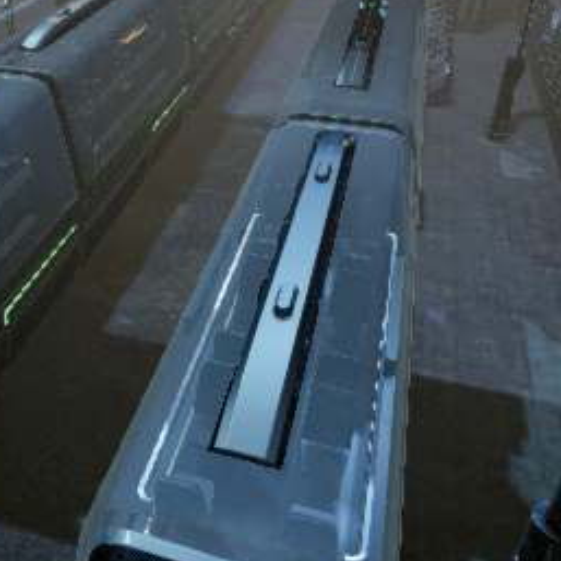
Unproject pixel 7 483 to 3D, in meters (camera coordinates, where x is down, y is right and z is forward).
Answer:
(3.69, -4.99, 12.38)

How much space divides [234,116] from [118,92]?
6.32 meters

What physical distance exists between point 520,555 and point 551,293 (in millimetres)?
9873

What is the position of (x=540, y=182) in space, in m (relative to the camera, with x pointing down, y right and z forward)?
(-2.80, 6.88, 20.74)

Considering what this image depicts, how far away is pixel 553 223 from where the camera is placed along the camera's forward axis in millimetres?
18997

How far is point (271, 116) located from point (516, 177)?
8.99 meters

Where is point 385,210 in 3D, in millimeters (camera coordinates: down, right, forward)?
(-1221, 1663, 12242)

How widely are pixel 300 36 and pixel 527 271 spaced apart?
67.4 feet

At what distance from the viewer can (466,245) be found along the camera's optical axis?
1790 centimetres

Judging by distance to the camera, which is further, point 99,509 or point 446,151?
point 446,151

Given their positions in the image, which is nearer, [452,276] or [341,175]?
[341,175]

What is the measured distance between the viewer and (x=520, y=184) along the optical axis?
2055 cm

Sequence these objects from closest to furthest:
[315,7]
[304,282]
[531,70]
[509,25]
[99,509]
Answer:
[304,282] < [99,509] < [531,70] < [509,25] < [315,7]

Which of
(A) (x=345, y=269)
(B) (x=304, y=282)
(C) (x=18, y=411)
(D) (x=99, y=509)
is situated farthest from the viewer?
(C) (x=18, y=411)

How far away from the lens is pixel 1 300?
11979 mm

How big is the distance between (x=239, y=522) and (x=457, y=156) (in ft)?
54.0

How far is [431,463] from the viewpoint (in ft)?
41.2

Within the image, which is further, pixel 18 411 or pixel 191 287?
pixel 191 287

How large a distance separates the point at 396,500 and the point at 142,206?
38.2 feet

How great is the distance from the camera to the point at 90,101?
1570 cm

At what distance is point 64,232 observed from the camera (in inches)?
555

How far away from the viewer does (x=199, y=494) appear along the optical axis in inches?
256

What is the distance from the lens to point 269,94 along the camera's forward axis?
2754cm
